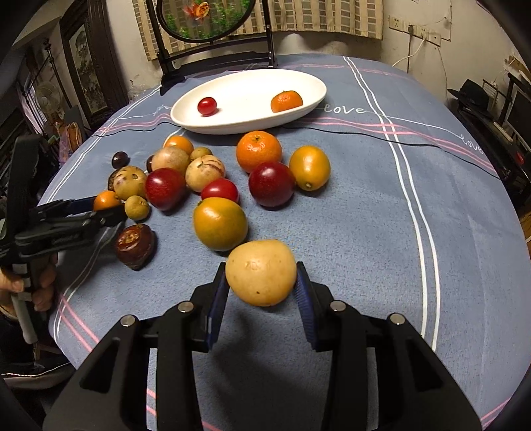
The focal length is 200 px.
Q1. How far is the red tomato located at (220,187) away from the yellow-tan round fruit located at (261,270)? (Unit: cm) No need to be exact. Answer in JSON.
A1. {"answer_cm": 9}

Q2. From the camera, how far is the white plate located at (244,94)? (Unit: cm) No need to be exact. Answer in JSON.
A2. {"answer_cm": 33}

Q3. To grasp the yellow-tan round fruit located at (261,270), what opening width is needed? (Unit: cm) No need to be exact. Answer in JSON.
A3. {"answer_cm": 4}

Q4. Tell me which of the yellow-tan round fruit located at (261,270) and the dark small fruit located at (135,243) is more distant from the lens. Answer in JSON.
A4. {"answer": "dark small fruit"}

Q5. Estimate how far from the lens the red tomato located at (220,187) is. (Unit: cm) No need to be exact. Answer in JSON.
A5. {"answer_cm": 16}

